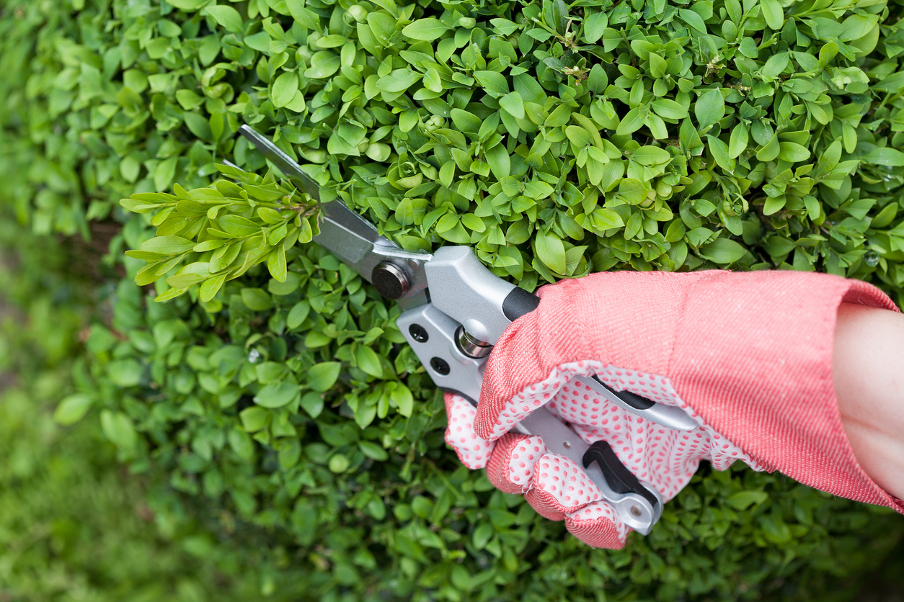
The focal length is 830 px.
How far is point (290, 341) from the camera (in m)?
0.376
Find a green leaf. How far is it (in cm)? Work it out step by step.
Pixel: (167, 245)
Edges: (141, 245), (193, 245)
Span in the image = 193 - 141 = 52 px
Actual span: about 1.8 cm
Depth = focal length * actual span / span in the image = 830 * 1.8 / 52 = 28.7 cm
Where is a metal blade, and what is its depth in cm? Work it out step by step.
Pixel: (345, 225)
Edges: (238, 129), (421, 295)
Span in the image = sqrt((421 - 238)^2 + (295 - 129)^2) = 247 px
Actual span: about 9.8 cm
Depth = focal length * actual span / span in the image = 830 * 9.8 / 247 = 32.9 cm
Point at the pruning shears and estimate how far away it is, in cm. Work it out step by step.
Pixel: (471, 335)
Edges: (239, 129), (659, 497)
Span in the image = sqrt((659 - 239)^2 + (497 - 129)^2) = 558 px
Actual span: about 21.8 cm
Depth = focal length * actual span / span in the image = 830 * 21.8 / 558 = 32.4 cm
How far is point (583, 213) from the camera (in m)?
0.310
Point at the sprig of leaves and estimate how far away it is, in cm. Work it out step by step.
Pixel: (220, 230)
Edges: (127, 253), (318, 209)
Span in the image = sqrt((318 - 127)^2 + (253 - 209)^2) = 196 px
Actual span: about 7.1 cm
Depth = focal length * actual span / span in the image = 830 * 7.1 / 196 = 30.1 cm
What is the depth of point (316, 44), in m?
0.316
